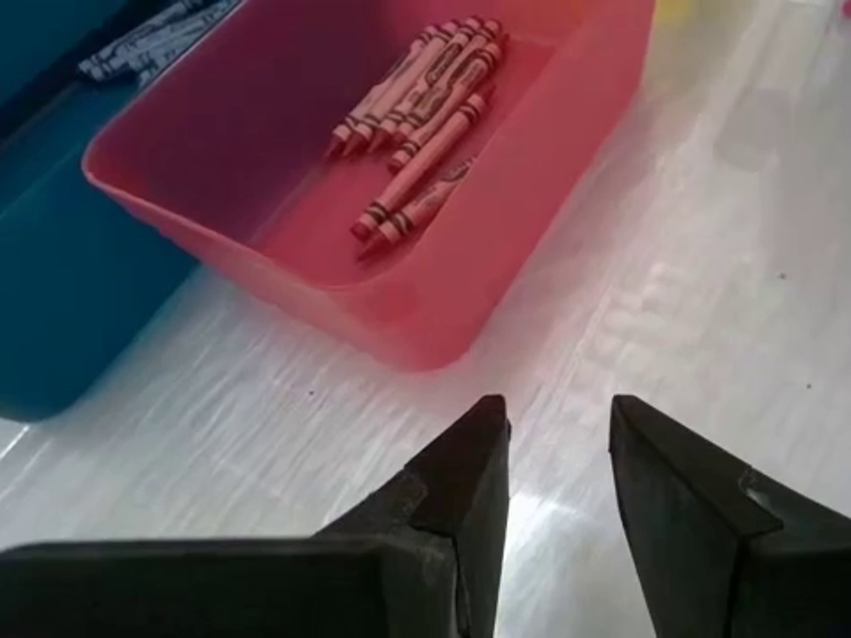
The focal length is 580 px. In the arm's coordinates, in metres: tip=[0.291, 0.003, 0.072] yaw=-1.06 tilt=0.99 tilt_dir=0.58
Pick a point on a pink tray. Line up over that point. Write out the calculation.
Pink tray: at (206, 153)
Going straight down, the gripper lands at: (565, 531)
Error right in the picture: about -0.120 m
Error up in the picture: about 0.123 m
Picture right, in the arm's axes = (cos(yaw), sin(yaw)) = (cos(-1.06), sin(-1.06)) = (0.489, -0.872)
Picture up, in the arm's axes = (-sin(yaw), cos(yaw)) = (0.872, 0.489)
Move = error right * picture right + error up * picture up = -0.120 * (0.489, -0.872) + 0.123 * (0.872, 0.489) = (0.049, 0.165) m
New position = tip + move = (0.291, 0.003) + (0.049, 0.165) = (0.340, 0.168) m
Distance to move = sqrt(0.049^2 + 0.165^2) = 0.172 m
Lined up before moving (within 0.02 m)? 0.172 >= 0.02, so no
